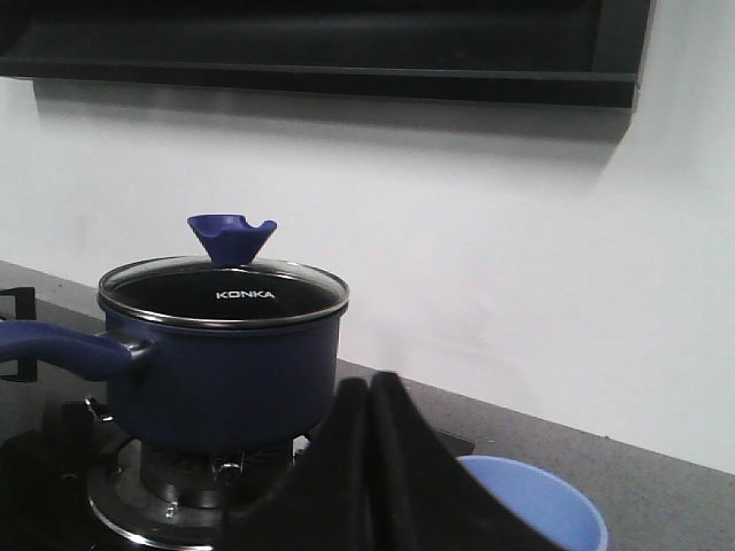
Query: What's the distance from my viewpoint to the spot at pixel x=400, y=447, in meters? Leave out the unit.
Result: 0.083
Query: the camera and the blue knob near x=232, y=239 less than 0.9 metres apart?
Result: Yes.
Query: Give me the depth of the pot near x=219, y=365. Give it in meters. Leave out the unit.
Result: 0.332
Query: Please tell me the depth of the spot at pixel x=309, y=497 as seen from the camera. Give it in meters. Leave out the unit.
Result: 0.071
Query: How far off is the spot at pixel x=541, y=529 from whoever took this picture, in meters? Leave out the unit.
Result: 0.283
